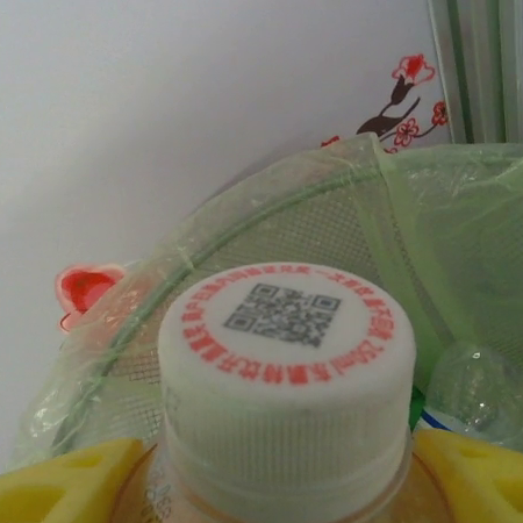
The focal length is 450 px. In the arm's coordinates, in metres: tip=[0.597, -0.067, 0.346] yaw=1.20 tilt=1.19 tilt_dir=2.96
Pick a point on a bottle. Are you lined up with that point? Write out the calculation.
Bottle: pixel (492, 401)
Spot straight below the gripper: (277, 457)
Error right in the picture ≈ 0.049 m
Error up in the picture ≈ 0.083 m
Picture right, in the arm's axes = (cos(yaw), sin(yaw)) = (cos(1.20), sin(1.20)) = (0.362, 0.932)
Picture up, in the arm's axes = (-sin(yaw), cos(yaw)) = (-0.932, 0.362)
Move = error right · picture right + error up · picture up = 0.049 · (0.362, 0.932) + 0.083 · (-0.932, 0.362) = (-0.060, 0.076) m
Target = tip + move = (0.597, -0.067) + (-0.060, 0.076) = (0.537, 0.009) m
Length of the move = √((-0.060)² + 0.076²) = 0.097 m
Lined up (within 0.02 m)? 0.097 ≥ 0.02, so no
